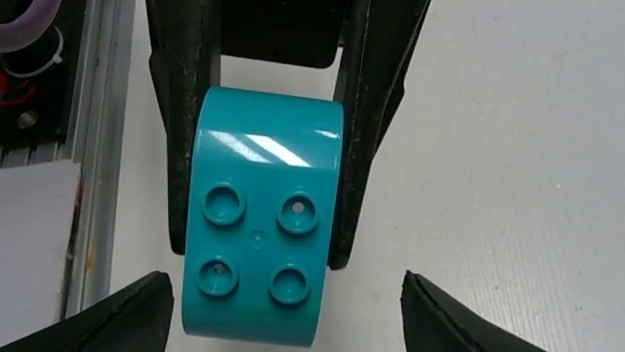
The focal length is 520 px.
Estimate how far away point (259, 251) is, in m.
0.114
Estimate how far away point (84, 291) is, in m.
0.426
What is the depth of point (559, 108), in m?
0.403
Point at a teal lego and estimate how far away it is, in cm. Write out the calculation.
Position in the image: (268, 150)
Edges: (246, 339), (274, 95)
Size in the image = sqrt((274 - 246)^2 + (339 - 95)^2) = 246 px
Actual size ≈ 5.7 cm
Depth = focal length * actual size / size in the image = 520 * 5.7 / 246 = 12.0 cm
